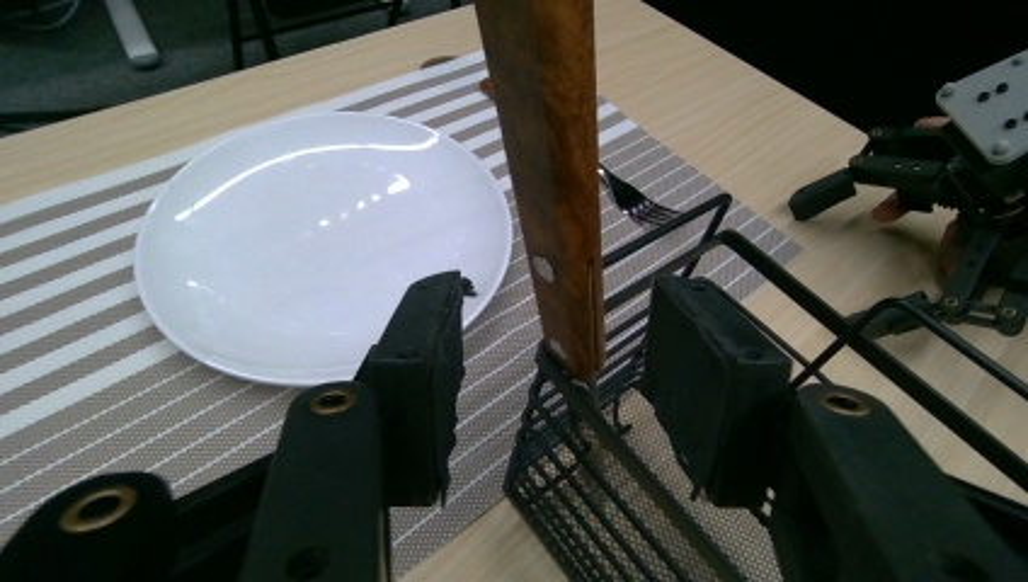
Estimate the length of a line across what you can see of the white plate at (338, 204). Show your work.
Actual span ≈ 19.6 cm
Edges: (155, 321), (484, 167)
Span in pixels = √((484 - 155)² + (321 - 167)²) = 363 px
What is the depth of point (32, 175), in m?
0.32
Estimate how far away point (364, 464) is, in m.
0.06
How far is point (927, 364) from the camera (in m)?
0.30
